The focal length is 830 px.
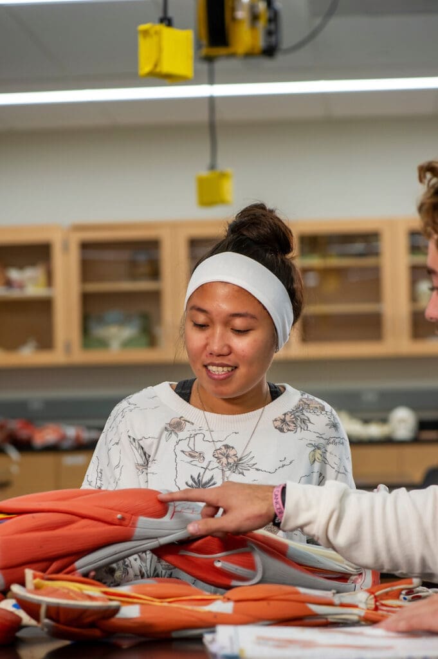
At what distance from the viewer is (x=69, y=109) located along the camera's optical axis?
586 cm

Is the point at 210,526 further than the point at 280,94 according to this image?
No

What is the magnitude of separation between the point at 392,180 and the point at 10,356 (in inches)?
128

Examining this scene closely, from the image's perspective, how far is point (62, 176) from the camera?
261 inches

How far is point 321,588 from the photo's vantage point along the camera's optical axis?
131cm

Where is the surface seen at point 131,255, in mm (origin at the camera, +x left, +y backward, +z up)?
(669, -6348, 564)

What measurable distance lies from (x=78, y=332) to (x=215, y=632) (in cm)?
529

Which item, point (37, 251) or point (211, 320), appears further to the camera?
point (37, 251)

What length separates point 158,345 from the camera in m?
6.23

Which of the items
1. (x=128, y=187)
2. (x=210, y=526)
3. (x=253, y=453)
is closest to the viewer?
(x=210, y=526)

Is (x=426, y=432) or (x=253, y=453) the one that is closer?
(x=253, y=453)

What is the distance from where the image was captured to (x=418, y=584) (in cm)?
125

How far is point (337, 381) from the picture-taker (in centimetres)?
653

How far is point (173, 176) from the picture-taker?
6574 millimetres

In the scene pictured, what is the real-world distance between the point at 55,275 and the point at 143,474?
477 cm

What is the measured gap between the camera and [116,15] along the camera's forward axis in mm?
4168

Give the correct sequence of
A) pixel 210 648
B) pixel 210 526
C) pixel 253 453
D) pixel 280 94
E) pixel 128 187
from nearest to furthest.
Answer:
pixel 210 648
pixel 210 526
pixel 253 453
pixel 280 94
pixel 128 187

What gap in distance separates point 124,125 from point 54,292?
4.62 ft

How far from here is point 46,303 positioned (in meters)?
6.34

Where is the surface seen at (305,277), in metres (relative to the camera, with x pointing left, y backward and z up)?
(-0.64, -6.21, 0.39)

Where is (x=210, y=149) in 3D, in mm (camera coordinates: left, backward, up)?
(67, -6602, 1431)

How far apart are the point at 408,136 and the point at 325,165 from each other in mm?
683

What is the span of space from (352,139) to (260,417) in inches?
202
